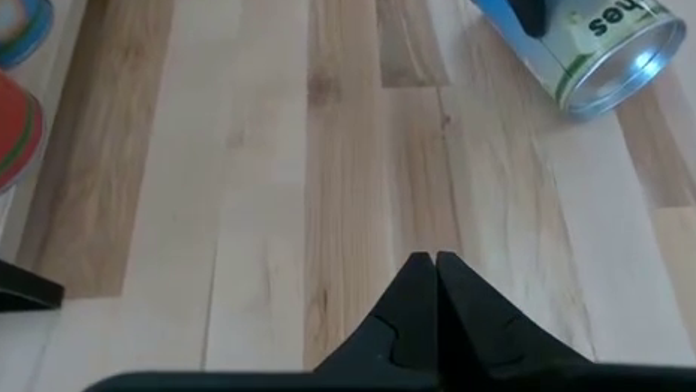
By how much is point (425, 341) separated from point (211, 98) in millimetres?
251

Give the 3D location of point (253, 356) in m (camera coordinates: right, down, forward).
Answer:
(-0.042, 0.072, 0.220)

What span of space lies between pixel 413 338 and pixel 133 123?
0.26 m

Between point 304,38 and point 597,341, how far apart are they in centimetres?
23.4

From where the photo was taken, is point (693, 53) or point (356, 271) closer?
point (356, 271)

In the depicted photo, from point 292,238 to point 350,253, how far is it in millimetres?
30

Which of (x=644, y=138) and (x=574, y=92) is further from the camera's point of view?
(x=644, y=138)

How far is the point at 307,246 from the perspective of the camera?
0.796 ft

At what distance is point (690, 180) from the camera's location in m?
0.24

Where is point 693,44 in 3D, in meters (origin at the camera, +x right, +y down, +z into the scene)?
(0.213, -0.094, 0.284)

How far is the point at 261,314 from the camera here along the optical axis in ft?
0.75

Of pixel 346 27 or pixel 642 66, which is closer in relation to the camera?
pixel 642 66

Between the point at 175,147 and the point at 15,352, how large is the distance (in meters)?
0.12

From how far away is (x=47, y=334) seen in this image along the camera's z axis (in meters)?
0.23

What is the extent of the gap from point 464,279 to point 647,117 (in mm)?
237

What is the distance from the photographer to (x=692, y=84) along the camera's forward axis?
0.889 feet

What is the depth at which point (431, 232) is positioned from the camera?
24.1 cm

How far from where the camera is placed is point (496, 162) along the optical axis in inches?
10.09

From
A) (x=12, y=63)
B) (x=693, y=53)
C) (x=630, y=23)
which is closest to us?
(x=630, y=23)

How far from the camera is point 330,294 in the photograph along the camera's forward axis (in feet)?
0.76

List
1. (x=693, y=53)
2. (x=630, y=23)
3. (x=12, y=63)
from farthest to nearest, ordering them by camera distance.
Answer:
1. (x=693, y=53)
2. (x=12, y=63)
3. (x=630, y=23)

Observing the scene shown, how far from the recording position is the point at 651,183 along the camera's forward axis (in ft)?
0.80

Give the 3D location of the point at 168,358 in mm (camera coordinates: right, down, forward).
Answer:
(-80, 73, 223)
